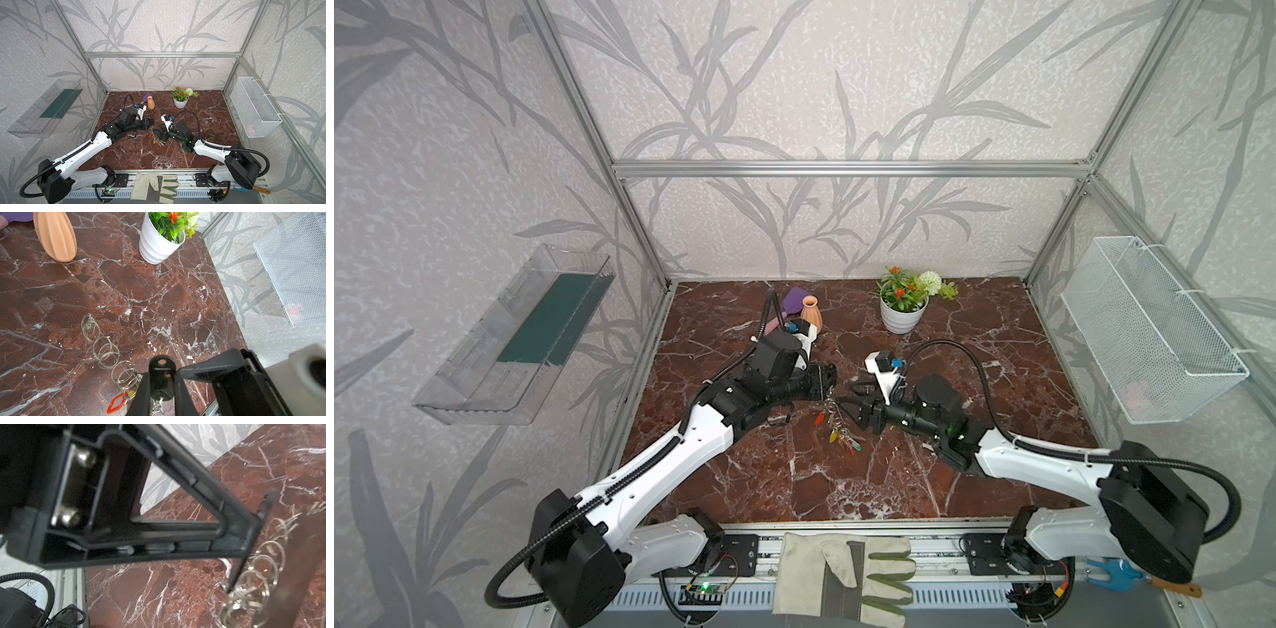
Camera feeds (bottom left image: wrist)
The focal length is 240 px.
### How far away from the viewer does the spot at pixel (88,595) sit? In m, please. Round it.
Looks like 0.52 m.

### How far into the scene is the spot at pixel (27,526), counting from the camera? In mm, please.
I'd say 99 mm.

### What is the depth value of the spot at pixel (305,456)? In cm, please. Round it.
Around 43 cm.

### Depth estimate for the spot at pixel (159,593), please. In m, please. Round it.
Close to 0.42 m.

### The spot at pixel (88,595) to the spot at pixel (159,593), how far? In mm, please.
Roughly 167 mm in a straight line.

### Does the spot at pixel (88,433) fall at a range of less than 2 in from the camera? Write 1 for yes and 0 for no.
0

